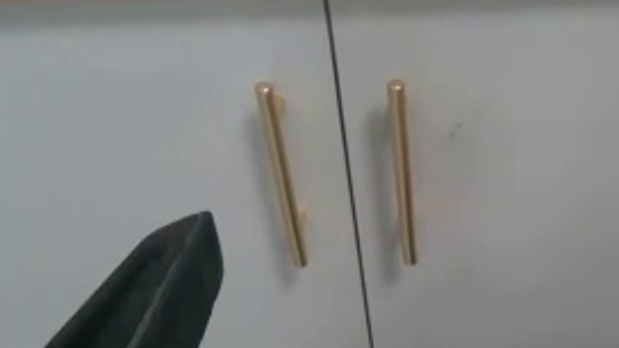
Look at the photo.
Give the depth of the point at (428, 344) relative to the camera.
584 mm

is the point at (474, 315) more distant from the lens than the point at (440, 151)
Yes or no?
yes

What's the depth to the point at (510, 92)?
442 mm

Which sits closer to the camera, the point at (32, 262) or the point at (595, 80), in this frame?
the point at (595, 80)

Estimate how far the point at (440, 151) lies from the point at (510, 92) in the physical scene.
60 mm

